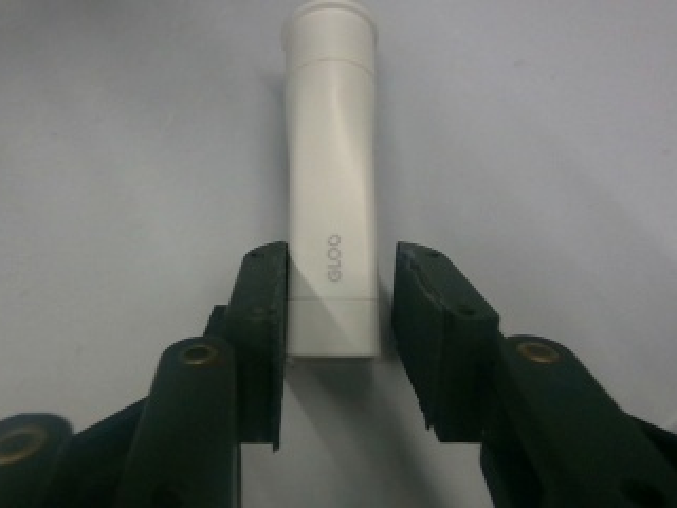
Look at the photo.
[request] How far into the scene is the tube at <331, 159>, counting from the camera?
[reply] ~10.6 cm
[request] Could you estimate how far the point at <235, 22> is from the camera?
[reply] ~14.9 cm
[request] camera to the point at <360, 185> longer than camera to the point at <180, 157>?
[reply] no
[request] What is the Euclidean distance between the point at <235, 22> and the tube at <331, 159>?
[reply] ~7.6 cm
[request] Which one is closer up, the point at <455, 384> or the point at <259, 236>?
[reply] the point at <455, 384>
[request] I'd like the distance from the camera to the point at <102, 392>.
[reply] ~10.8 cm
